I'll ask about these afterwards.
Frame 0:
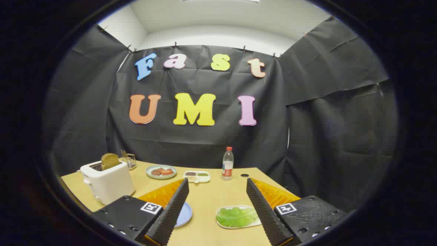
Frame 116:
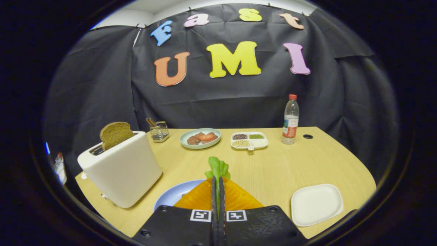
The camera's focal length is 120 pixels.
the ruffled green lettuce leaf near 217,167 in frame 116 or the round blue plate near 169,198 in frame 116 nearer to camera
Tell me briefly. The closer one is the ruffled green lettuce leaf.
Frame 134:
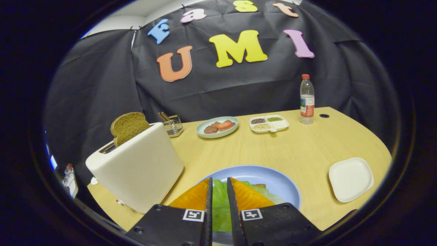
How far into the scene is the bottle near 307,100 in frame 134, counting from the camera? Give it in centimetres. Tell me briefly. Its depth is about 37.7 centimetres.
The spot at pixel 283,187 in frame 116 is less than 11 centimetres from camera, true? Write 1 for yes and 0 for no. 0
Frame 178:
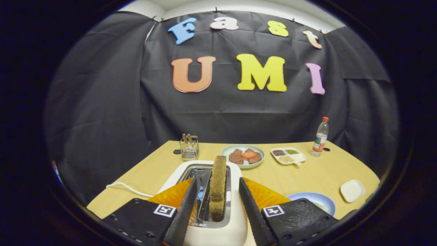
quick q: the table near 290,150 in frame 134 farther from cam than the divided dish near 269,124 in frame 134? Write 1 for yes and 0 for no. 0
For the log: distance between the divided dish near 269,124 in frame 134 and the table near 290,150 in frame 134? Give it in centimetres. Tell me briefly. It's about 20.5 centimetres.
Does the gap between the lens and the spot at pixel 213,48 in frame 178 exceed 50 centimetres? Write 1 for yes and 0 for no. 1
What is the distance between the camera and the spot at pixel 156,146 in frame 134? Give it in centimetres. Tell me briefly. I'd say 22.6 centimetres.
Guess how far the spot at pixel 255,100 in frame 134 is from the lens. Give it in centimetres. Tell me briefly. It's 77.3 centimetres away.
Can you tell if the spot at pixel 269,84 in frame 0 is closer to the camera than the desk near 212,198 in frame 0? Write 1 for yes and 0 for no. 0
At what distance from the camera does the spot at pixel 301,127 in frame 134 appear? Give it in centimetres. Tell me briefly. Somewhere near 41.1 centimetres.
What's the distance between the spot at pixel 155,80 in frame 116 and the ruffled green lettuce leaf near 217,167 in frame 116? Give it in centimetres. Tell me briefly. That's roughly 100.7 centimetres.
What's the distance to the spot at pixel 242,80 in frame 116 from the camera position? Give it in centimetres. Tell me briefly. Around 75.5 centimetres.
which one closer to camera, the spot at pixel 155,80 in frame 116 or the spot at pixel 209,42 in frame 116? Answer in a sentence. The closer one is the spot at pixel 209,42 in frame 116.
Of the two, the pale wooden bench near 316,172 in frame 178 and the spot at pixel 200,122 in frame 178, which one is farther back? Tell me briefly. The spot at pixel 200,122 in frame 178, I'd say.
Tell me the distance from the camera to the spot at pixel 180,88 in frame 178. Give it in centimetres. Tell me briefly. It's 79.6 centimetres away.
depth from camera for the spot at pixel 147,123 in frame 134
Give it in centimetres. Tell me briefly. I'd estimate 25.6 centimetres.
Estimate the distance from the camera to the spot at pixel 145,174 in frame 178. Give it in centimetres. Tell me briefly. Maybe 37.4 centimetres.
